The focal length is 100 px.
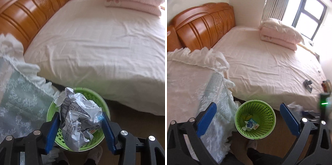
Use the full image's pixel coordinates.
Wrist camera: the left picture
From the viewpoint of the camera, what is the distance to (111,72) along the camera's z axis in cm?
44.9

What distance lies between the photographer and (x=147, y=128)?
68.4cm

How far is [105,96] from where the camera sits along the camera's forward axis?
0.506m

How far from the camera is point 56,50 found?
604 mm

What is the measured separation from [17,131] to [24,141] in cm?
36.2

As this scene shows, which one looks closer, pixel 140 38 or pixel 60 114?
pixel 60 114

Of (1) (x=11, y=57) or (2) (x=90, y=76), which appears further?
(2) (x=90, y=76)

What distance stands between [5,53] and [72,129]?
0.330m

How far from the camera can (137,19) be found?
2.051 ft

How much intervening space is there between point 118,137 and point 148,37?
717 millimetres

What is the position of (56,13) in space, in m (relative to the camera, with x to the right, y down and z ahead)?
(-0.305, -0.849, 0.942)

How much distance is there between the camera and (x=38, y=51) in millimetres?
654

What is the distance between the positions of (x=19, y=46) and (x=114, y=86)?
17.43 inches

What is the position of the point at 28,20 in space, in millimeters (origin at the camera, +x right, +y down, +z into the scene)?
(-485, -587, 660)

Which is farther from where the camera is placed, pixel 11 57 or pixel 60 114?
pixel 11 57

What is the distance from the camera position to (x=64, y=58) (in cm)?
56.0

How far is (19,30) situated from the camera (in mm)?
609

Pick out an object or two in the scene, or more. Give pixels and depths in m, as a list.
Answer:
- crumpled silver printed wrapper [78,117]: 0.087 m
- basket [103,103]: 0.373 m
